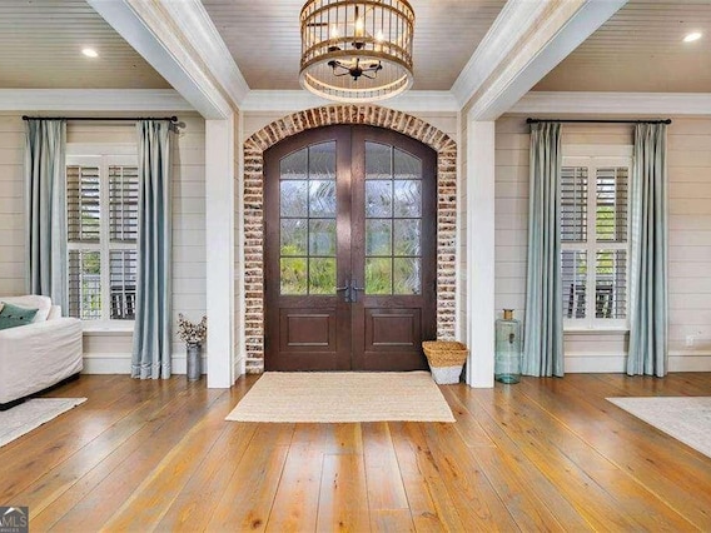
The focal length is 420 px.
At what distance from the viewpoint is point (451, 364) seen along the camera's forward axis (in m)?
4.20

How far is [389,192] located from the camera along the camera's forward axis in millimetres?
4675

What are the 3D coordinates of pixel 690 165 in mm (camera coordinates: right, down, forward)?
(3700, -1114, 4706)

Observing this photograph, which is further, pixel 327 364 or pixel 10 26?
pixel 327 364

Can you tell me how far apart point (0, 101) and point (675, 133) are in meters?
7.32

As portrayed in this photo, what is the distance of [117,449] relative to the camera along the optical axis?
2741 millimetres

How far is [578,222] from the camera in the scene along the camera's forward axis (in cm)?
471

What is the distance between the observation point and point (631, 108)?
4625 millimetres

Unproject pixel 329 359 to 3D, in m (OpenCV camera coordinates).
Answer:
(-0.29, 1.04, 4.69)

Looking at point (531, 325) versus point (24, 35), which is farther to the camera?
point (531, 325)

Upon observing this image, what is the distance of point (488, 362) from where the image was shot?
416cm

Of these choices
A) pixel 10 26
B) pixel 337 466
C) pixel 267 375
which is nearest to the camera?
pixel 337 466

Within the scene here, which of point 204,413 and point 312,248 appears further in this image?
point 312,248

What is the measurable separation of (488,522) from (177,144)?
439 cm

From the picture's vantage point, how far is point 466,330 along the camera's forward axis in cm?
435

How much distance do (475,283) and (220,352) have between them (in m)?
2.58

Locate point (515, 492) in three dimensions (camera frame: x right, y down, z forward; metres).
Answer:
(0.86, 1.22, 2.29)

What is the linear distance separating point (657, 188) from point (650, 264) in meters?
0.81

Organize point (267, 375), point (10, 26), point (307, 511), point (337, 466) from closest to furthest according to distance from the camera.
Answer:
point (307, 511), point (337, 466), point (10, 26), point (267, 375)

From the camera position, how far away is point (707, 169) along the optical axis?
15.5 ft

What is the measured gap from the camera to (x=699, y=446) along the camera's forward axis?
9.42 ft

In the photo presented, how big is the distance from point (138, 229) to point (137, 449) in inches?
93.9

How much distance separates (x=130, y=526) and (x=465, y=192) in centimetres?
380
